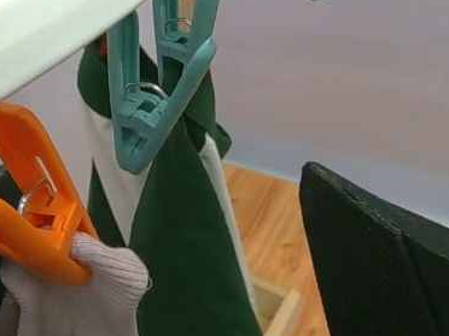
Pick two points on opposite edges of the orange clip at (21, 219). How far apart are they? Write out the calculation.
True size: about 2.5 cm
Opposite edges: (2, 255), (57, 155)
Size in the image = sqrt((57 - 2)^2 + (255 - 155)^2) = 114 px
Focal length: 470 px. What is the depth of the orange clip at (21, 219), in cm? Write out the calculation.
Distance from the camera = focal length * true size / size in the image = 470 * 2.5 / 114 = 10.3 cm
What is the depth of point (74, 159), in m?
0.679
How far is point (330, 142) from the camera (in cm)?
80.5
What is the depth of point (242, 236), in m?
0.703
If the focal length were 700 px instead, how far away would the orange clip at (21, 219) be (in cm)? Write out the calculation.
Distance from the camera = focal length * true size / size in the image = 700 * 2.5 / 114 = 15.4 cm
